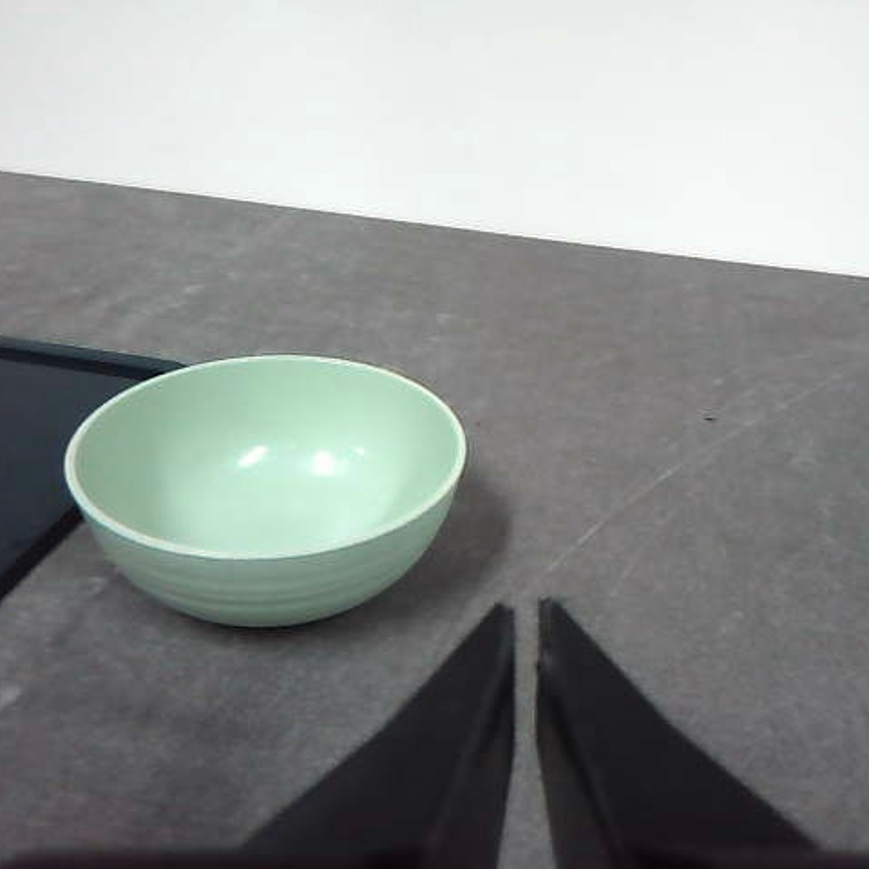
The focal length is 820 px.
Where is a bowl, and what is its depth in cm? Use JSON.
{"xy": [261, 489], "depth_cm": 35.4}
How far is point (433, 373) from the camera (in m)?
0.478
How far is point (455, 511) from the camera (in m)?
0.368
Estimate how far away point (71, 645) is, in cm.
28.0
